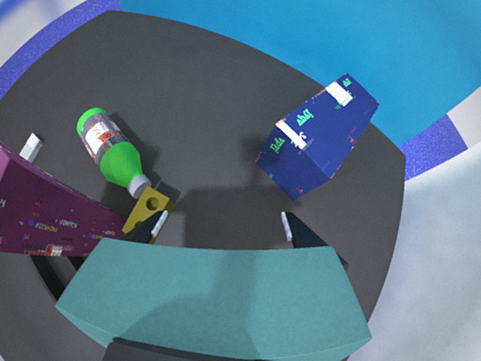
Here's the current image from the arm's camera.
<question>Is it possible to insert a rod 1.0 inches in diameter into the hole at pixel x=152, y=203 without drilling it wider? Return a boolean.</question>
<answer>false</answer>
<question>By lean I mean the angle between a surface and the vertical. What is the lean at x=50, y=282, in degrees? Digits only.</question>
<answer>1</answer>
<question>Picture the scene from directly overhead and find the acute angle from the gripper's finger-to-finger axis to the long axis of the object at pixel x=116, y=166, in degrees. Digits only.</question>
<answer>41</answer>
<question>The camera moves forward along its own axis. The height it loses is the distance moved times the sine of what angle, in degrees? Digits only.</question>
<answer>68</answer>
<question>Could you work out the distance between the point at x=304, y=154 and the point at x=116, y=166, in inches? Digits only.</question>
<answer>8.7</answer>
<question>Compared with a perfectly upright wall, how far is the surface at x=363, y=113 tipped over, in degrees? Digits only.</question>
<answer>90</answer>
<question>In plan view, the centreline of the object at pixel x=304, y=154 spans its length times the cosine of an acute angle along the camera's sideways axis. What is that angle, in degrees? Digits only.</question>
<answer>44</answer>
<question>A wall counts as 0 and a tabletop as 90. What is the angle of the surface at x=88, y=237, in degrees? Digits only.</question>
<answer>0</answer>
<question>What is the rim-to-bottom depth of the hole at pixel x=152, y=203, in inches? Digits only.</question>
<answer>0.5</answer>
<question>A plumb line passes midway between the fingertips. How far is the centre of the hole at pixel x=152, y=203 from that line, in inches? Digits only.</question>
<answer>3.2</answer>
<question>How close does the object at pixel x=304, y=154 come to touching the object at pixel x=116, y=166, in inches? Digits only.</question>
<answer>5.9</answer>
